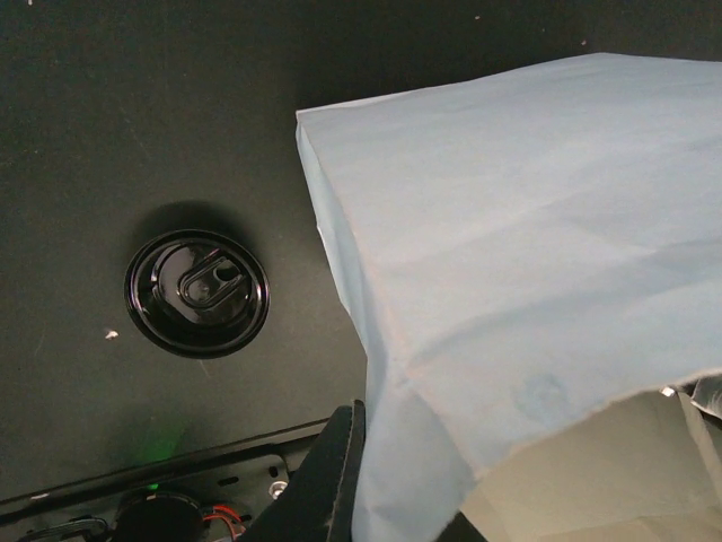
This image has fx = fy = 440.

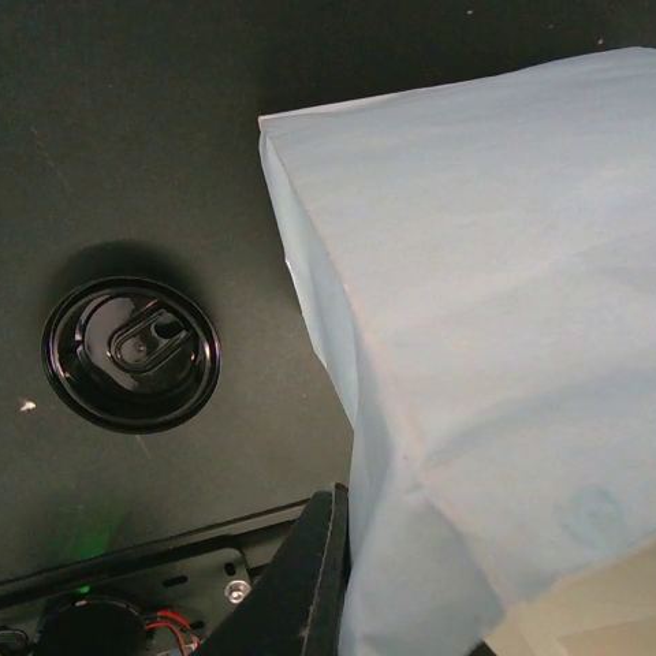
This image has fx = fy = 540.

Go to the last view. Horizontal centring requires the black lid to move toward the right.
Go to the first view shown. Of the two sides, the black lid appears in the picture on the left.
